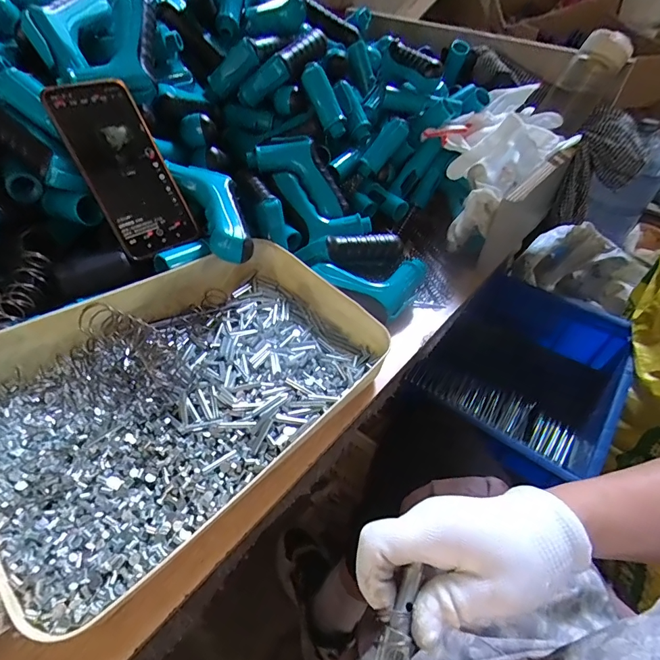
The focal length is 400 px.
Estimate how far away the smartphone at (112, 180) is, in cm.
39.4
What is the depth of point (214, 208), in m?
0.409
